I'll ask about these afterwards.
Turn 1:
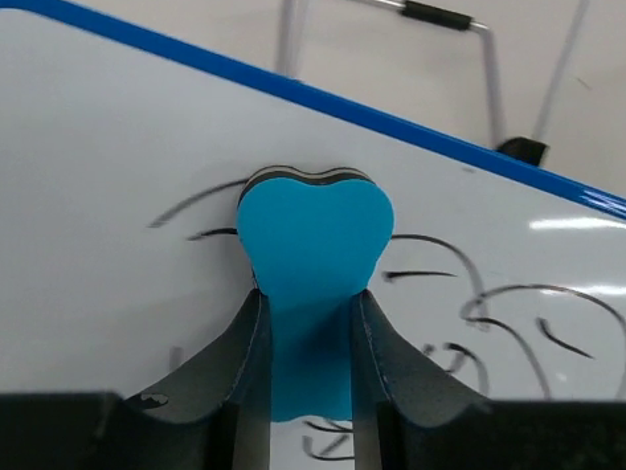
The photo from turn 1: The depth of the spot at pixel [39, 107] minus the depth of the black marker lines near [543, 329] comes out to -3.8 centimetres.
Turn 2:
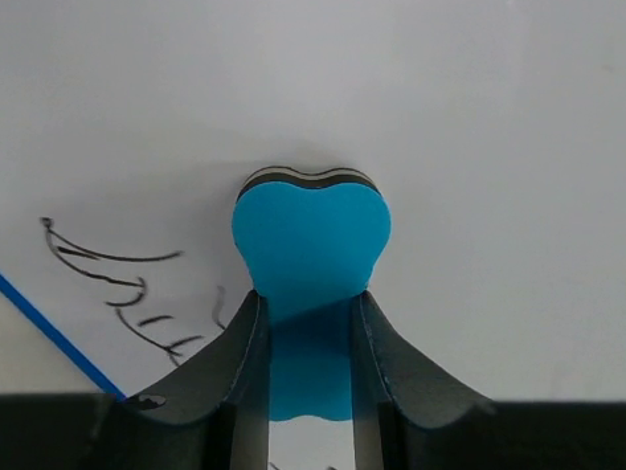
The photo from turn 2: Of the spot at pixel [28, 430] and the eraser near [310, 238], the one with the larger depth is the eraser near [310, 238].
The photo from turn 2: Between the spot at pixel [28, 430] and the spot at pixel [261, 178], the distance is 10.8 centimetres.
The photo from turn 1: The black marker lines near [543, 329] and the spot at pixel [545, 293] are 1.3 centimetres apart.
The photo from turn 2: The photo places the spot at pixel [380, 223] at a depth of 12.8 centimetres.
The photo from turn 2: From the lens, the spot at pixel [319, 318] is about 13.2 centimetres away.
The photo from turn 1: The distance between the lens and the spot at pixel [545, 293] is 16.7 centimetres.
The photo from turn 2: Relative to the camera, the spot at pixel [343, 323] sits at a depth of 13.3 centimetres.
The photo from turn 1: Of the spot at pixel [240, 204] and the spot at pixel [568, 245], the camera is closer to the spot at pixel [240, 204].
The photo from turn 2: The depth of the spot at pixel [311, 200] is 12.7 centimetres.
